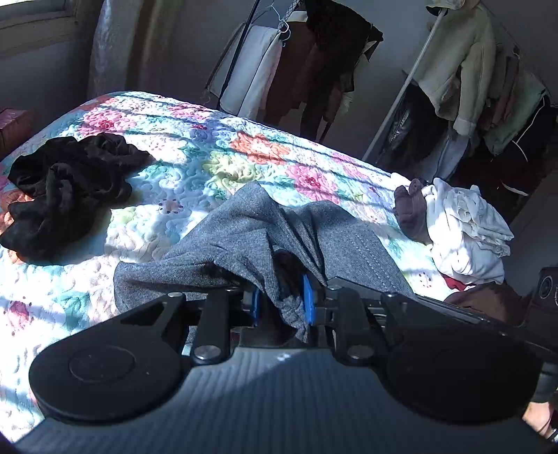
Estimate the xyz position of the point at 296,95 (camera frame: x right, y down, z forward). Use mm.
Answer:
(58, -517, 1037)

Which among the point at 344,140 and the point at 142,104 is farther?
the point at 344,140

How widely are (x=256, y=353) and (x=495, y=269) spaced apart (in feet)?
2.48

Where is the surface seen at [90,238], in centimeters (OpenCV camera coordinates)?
(-27.9, 3.2, 30.3)

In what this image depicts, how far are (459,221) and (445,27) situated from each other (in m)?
1.01

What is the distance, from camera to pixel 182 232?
1.280 feet

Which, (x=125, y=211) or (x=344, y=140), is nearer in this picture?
(x=125, y=211)

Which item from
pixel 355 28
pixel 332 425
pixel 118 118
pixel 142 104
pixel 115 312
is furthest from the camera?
pixel 355 28

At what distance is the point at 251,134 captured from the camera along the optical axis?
0.76 metres

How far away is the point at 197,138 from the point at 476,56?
3.839ft

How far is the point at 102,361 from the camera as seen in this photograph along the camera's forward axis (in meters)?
0.05

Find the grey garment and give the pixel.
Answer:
(244,231)

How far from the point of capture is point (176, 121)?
64.9cm

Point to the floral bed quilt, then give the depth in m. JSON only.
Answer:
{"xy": [195, 157], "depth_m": 0.553}

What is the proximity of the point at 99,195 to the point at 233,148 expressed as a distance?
37.7cm

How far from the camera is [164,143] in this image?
0.55m

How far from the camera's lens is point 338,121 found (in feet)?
3.96

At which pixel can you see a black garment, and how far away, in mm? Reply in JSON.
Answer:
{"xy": [66, 189], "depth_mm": 291}

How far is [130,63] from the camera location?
2.607 feet

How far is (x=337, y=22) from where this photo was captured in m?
0.83
